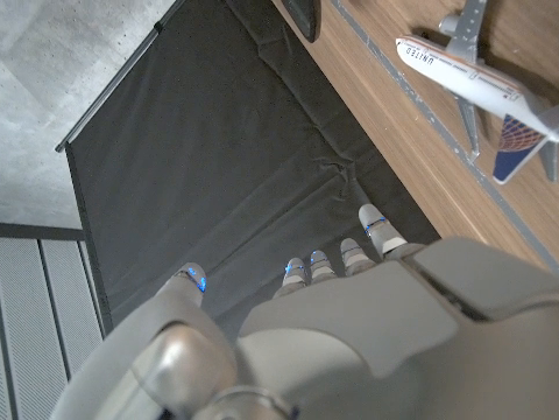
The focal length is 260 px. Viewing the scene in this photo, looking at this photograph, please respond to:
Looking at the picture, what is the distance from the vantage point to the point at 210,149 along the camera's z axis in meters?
0.700

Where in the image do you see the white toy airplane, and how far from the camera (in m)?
[487,85], 0.146 m

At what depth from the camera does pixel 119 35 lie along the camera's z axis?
93.3 centimetres

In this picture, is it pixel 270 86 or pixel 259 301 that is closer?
pixel 259 301

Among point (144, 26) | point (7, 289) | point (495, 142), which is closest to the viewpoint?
point (495, 142)

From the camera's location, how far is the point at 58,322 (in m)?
1.285

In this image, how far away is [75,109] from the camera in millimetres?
1033

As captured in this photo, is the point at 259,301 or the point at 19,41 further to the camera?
the point at 19,41

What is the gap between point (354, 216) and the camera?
51.5 cm

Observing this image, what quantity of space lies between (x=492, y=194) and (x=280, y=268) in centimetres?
39.5

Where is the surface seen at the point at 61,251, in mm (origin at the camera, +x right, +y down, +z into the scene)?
(-1203, 212, 1437)

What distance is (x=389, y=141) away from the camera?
428 millimetres

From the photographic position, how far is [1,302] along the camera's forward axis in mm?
1161

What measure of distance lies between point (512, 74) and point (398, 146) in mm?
257

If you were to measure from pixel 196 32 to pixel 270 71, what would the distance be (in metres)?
0.340

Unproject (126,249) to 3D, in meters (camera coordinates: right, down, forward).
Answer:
(-0.450, 0.107, 0.765)

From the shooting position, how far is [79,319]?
1.355 metres

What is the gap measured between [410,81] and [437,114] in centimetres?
4.2
